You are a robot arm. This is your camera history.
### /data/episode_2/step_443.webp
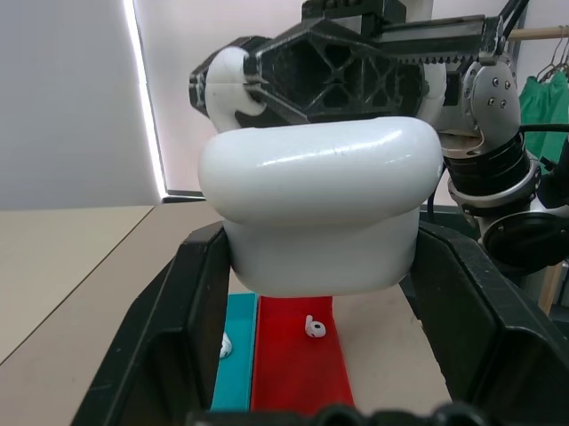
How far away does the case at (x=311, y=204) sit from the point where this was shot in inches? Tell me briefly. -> Roughly 2.9 in from the viewpoint.
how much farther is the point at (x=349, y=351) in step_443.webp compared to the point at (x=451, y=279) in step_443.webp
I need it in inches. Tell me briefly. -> 9.5 in.
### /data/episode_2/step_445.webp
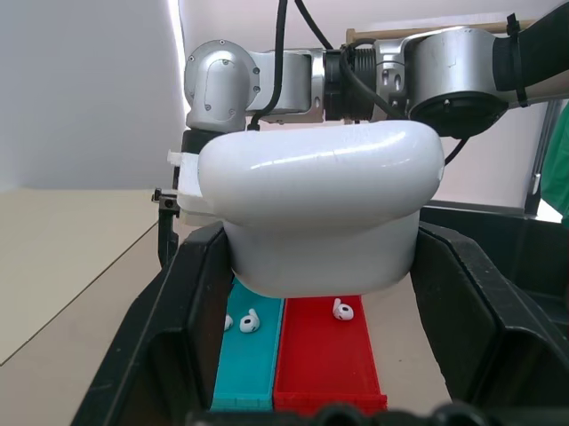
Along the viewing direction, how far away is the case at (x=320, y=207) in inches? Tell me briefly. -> About 2.9 in from the camera.
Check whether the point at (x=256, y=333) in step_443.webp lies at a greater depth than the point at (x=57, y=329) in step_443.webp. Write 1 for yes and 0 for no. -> 0
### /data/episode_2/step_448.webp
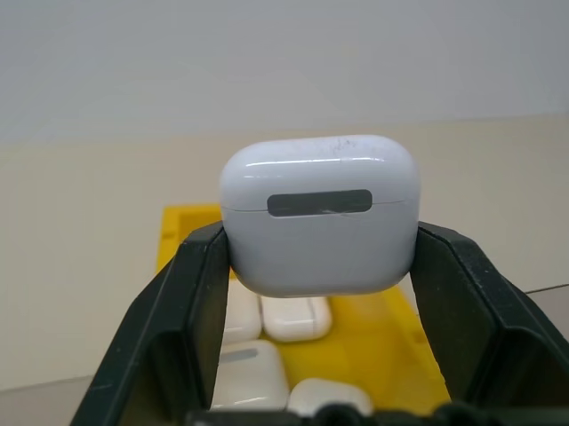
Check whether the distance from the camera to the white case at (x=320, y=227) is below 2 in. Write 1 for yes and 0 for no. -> 0
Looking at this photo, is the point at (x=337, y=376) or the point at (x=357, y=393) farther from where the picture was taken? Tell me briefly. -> The point at (x=337, y=376).
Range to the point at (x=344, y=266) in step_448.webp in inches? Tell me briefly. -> That's 3.4 in.
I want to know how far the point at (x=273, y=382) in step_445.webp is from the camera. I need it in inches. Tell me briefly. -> Roughly 9.2 in.
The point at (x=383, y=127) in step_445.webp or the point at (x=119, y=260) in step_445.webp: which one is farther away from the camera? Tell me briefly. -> The farther one is the point at (x=119, y=260) in step_445.webp.
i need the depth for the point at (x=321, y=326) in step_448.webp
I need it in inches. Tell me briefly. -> Its depth is about 8.5 in.
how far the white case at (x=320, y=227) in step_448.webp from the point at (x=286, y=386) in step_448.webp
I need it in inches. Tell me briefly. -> 5.5 in
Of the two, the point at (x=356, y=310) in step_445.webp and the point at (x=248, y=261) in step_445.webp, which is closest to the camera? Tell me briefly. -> Looks like the point at (x=248, y=261) in step_445.webp.
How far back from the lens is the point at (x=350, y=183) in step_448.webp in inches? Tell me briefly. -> The camera is 3.2 in from the point at (x=350, y=183) in step_448.webp.
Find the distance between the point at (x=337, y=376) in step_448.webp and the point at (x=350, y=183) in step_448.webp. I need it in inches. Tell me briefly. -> They're about 6.4 in apart.
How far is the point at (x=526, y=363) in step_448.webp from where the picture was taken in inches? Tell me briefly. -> Around 2.3 in.
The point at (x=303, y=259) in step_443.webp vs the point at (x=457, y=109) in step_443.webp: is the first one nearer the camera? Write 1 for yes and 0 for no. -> 1
